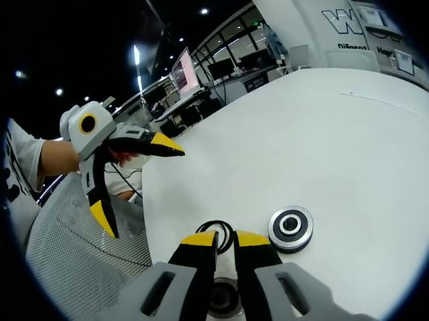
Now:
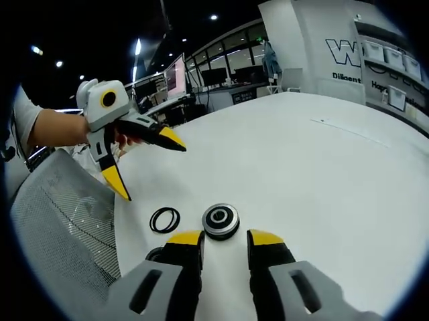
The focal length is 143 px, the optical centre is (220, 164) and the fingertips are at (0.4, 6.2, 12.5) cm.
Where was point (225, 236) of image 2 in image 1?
[299, 249]
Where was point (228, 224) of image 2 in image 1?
[302, 235]
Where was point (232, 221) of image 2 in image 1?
[306, 232]
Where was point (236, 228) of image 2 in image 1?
[309, 239]
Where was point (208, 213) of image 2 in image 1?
[275, 221]
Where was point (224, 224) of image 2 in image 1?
[298, 235]
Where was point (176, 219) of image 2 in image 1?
[229, 233]
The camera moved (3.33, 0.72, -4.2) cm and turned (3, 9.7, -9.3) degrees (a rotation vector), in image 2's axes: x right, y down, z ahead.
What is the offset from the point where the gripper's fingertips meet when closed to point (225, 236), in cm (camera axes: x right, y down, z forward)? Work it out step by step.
Same point in image 1: (299, 249)
Lens distortion: too large to triangulate
Depth ≈ 14.0 cm
Right of the camera ≈ 0.6 cm
Down from the camera ≈ 7.7 cm
From the fingertips = (right, down, depth) − fingertips = (0.6, 7.7, 14.0) − (0.4, 6.2, 12.5) = (0.2, 1.5, 1.5) cm
Would the fingertips close on that exact spot? maybe
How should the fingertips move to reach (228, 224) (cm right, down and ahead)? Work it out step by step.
Same point in image 1: (302, 235)
Lens distortion: too large to triangulate
Depth ≈ 14.2 cm
Right of the camera ≈ 0.8 cm
Down from the camera ≈ 6.3 cm
From the fingertips = (right, down, depth) − fingertips = (0.8, 6.3, 14.2) − (0.4, 6.2, 12.5) = (0.4, 0.1, 1.7) cm
Would the fingertips close on that exact spot? no
